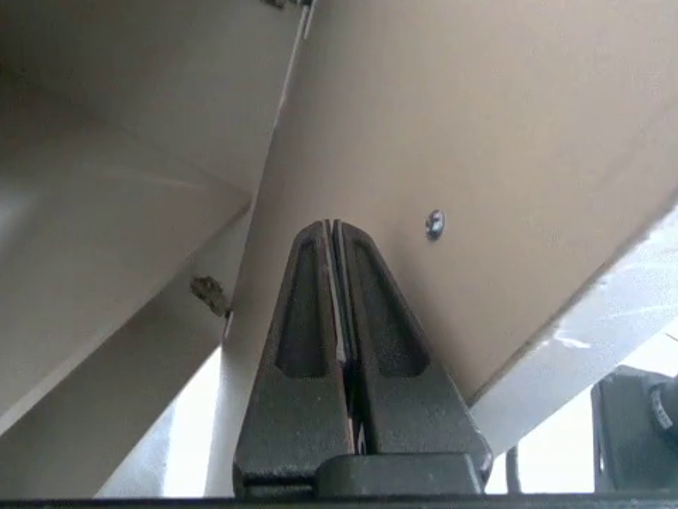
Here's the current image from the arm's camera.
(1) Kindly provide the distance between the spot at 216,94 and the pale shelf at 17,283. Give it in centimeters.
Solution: 25.0 cm.
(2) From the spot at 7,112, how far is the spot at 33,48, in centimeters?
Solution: 8.6 cm.
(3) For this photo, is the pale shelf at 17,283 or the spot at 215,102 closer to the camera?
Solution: The pale shelf at 17,283.
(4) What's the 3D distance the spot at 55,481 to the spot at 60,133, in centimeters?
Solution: 38.2 cm.
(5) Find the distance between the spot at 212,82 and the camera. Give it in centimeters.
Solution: 44.5 cm.
